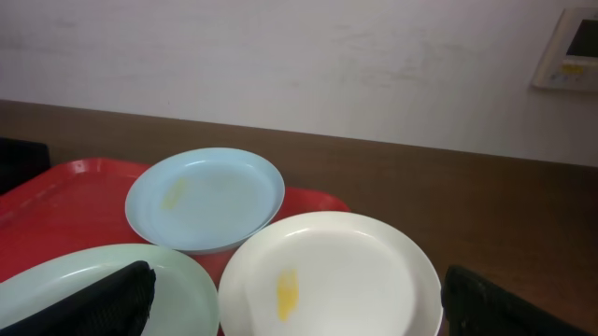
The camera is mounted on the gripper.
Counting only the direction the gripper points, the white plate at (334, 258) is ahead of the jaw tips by 16.6 centimeters.
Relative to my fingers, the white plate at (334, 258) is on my right.
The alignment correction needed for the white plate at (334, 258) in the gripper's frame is 3.7 centimeters right and 13.7 centimeters down.
